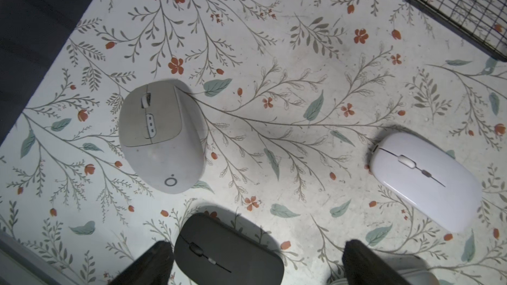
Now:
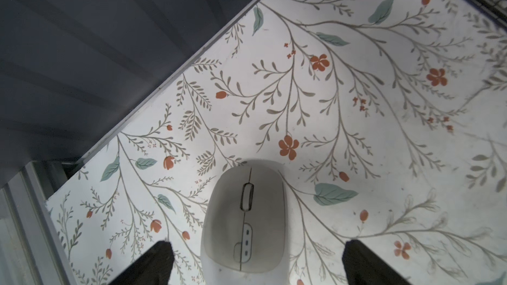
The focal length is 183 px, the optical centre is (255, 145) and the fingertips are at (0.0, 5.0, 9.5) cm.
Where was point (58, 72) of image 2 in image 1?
out of view
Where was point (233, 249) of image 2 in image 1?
[142, 131]
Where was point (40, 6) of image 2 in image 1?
out of view
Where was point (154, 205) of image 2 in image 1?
[82, 154]
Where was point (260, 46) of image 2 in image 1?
out of view
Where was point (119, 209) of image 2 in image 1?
[49, 172]
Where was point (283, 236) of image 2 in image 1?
[179, 114]
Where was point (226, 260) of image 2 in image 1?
[139, 141]
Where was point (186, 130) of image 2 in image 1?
[89, 83]
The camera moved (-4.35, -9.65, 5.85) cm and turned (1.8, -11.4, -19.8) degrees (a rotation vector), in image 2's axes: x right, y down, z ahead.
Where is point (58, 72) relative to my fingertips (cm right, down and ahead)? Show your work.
Same point in image 1: out of view, so can't triangulate
Depth ≈ 15.8 cm
Right of the camera ≈ -17.1 cm
Down from the camera ≈ -5.9 cm
From the fingertips = (right, down, depth) - fingertips = (-17.1, -5.9, 15.8) - (0.0, 5.0, 9.5) = (-17.1, -10.9, 6.3) cm
Between the fingers? no
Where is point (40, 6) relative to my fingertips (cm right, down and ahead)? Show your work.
Same point in image 1: out of view, so can't triangulate
Depth ≈ 12.3 cm
Right of the camera ≈ -14.6 cm
Down from the camera ≈ -8.8 cm
From the fingertips = (right, down, depth) - fingertips = (-14.6, -8.8, 12.3) - (0.0, 5.0, 9.5) = (-14.6, -13.8, 2.8) cm
Between the fingers? no
